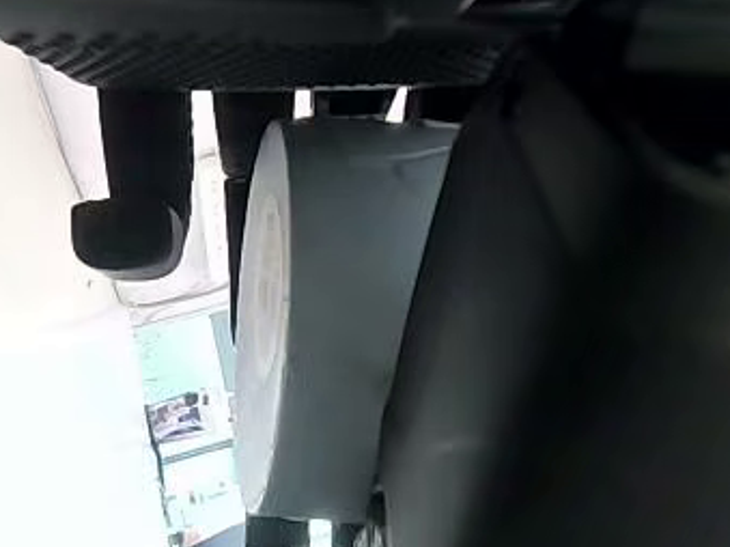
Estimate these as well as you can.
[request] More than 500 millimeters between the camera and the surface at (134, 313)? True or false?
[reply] True.
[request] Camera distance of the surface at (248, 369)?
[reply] That's 116 millimeters.
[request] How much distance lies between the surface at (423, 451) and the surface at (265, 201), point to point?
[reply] Around 52 millimeters.
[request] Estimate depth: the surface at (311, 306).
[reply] I'd estimate 90 millimeters.
